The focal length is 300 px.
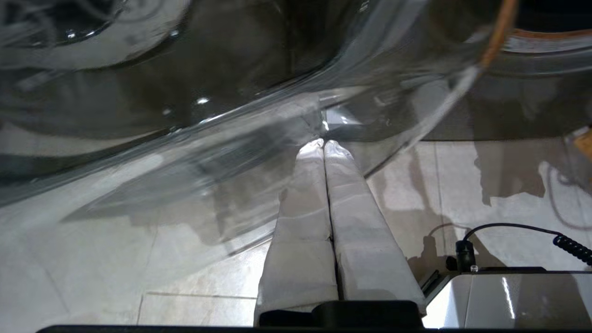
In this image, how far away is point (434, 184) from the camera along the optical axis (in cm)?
74.3

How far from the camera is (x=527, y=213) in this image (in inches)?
28.46

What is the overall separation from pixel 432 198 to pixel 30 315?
942 millimetres

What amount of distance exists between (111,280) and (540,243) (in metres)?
0.98

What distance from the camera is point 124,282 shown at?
2.176ft

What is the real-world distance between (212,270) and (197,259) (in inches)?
1.62

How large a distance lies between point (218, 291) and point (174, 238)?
156 mm

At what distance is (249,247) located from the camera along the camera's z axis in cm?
68.5

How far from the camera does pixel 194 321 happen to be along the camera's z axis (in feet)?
2.12

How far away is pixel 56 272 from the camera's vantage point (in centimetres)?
66.6

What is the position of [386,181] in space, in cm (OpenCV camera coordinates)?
(22.1, 3.6, 74.4)

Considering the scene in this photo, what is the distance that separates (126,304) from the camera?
65.1 cm

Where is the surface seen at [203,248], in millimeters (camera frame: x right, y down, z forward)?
(-213, 187, 683)

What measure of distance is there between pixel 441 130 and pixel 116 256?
0.81m

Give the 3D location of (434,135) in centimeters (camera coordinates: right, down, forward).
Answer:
(34.0, -7.7, 75.0)

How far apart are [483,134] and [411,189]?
0.22 metres

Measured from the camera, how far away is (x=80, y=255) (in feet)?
2.21

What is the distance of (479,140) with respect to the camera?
2.554 feet
